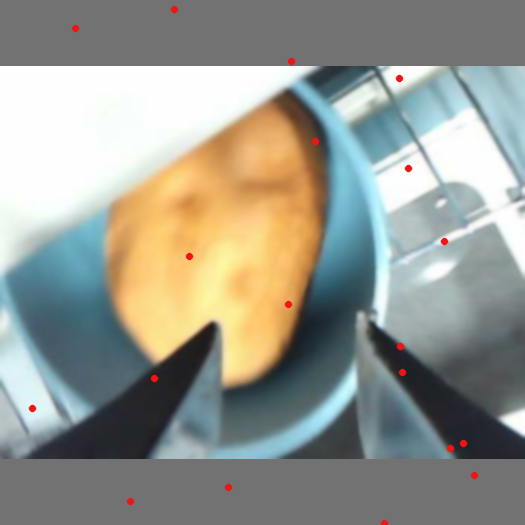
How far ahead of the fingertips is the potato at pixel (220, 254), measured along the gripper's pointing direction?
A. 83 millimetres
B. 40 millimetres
B
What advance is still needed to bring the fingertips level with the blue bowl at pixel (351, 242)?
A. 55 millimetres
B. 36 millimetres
A
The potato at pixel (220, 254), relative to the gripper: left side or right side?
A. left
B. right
A
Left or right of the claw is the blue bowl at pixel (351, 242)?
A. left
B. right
B
